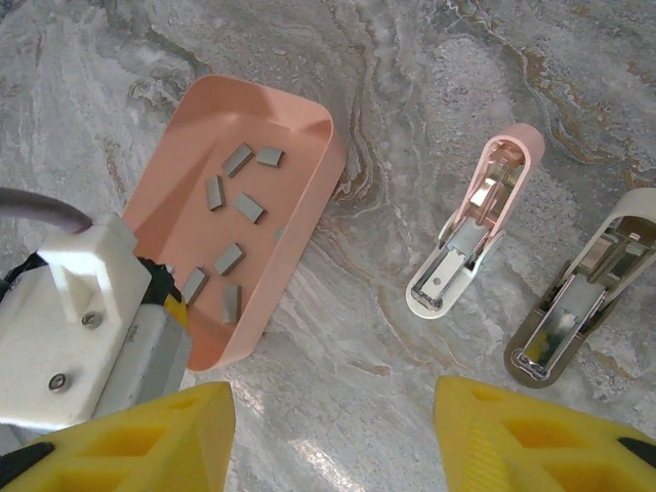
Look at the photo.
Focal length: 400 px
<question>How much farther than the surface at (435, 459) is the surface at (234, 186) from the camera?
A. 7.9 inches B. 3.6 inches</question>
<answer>B.</answer>
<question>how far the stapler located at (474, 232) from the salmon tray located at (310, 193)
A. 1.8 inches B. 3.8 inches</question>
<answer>B.</answer>
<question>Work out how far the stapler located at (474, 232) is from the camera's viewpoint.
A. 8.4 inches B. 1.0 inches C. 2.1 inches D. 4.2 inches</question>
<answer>A.</answer>
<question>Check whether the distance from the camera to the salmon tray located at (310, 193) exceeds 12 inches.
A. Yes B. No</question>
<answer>B.</answer>
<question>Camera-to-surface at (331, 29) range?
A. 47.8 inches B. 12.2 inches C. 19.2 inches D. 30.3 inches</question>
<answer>B.</answer>
